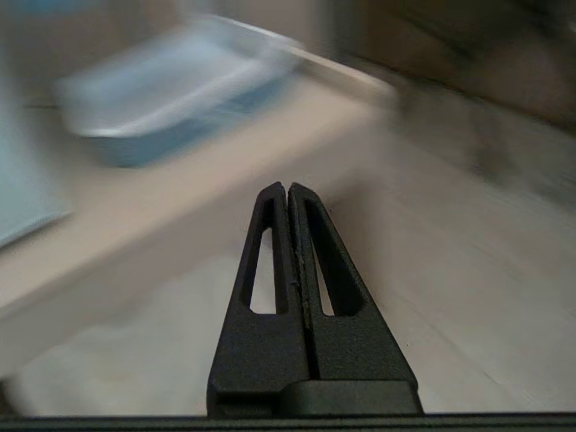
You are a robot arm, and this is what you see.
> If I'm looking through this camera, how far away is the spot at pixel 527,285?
129 cm.
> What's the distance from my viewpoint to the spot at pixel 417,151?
189 cm.
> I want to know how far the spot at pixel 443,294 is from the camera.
134 cm.
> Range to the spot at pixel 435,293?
135 cm.
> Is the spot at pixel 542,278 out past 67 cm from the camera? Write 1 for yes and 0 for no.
1
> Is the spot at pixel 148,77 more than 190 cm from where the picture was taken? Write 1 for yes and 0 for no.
0
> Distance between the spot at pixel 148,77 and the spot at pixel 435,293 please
111 cm.
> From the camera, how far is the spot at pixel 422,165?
181 cm.
